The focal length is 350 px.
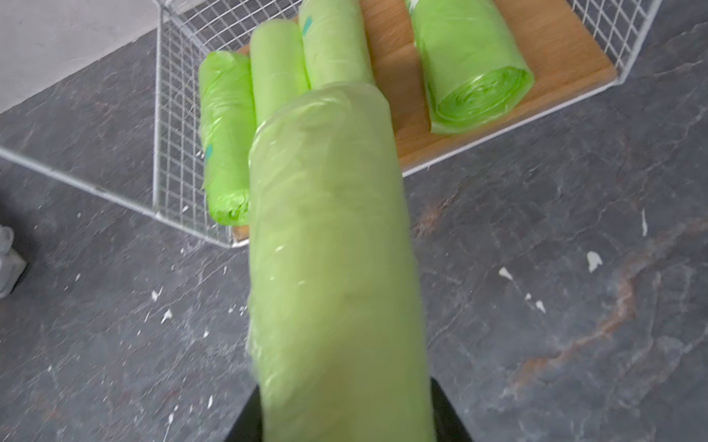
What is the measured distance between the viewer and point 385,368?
0.075m

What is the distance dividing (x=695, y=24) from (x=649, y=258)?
0.146m

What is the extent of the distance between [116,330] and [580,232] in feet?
1.215

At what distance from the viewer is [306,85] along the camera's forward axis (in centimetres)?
24.7

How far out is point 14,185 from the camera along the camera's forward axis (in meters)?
0.447

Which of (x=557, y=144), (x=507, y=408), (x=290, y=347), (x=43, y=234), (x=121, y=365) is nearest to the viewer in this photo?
(x=290, y=347)

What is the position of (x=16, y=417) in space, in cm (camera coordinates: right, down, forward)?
(-30.8, 16.6, 33.3)

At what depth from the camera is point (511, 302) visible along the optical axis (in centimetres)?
21.2

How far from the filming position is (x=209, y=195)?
0.815 feet

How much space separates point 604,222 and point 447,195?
92 mm

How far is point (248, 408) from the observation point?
3.26 inches

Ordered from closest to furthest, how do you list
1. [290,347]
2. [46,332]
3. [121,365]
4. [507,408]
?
[290,347] → [507,408] → [121,365] → [46,332]

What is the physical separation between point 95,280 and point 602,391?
411mm

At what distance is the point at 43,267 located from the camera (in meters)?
0.379

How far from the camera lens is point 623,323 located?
19.0 cm

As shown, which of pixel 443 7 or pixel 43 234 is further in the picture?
pixel 43 234

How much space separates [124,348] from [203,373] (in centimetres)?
8.9

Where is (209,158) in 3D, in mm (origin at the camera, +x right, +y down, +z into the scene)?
(-107, -44, 254)

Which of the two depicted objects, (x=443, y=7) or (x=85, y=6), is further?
(x=85, y=6)

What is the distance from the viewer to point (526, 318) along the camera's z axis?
207 millimetres

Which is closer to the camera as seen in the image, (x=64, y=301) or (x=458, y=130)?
(x=458, y=130)

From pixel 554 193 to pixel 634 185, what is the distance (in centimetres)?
4.2

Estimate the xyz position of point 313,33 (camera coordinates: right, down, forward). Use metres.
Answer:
(-0.030, -0.130, 0.248)
